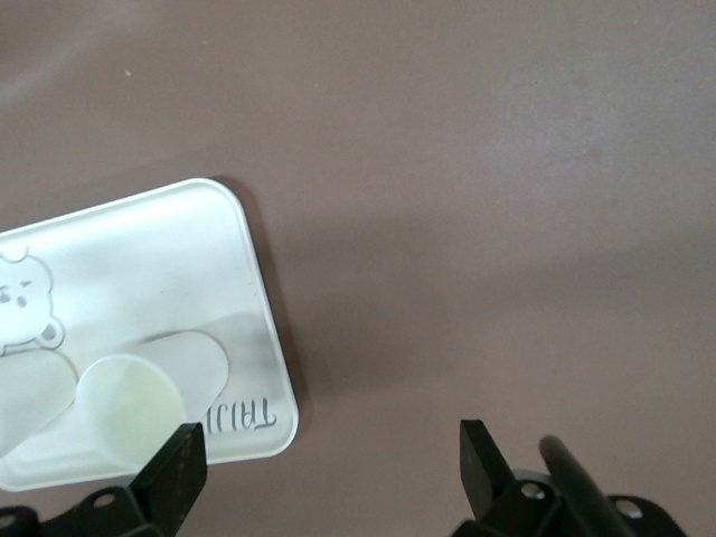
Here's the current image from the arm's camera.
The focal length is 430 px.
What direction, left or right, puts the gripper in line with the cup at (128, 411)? For alignment with the cup at (128, 411), the direction of travel is left.
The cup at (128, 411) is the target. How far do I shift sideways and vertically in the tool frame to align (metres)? Aligning the claw with the cup at (128, 411) in the gripper's own frame takes 0.139 m to the left and 0.045 m down.
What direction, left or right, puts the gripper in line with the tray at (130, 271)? For alignment with the tray at (130, 271), the direction of travel is left.
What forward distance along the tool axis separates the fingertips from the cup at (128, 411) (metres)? The fingertips would draw even with the cup at (128, 411) after a forward move of 0.111 m.
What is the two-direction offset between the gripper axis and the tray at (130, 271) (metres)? The alignment correction needed for the tray at (130, 271) in the gripper frame is 0.170 m to the left and 0.038 m up.
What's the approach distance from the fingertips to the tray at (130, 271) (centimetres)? For the fingertips to be even with the tray at (130, 271), the arm must advance 18.4 cm.
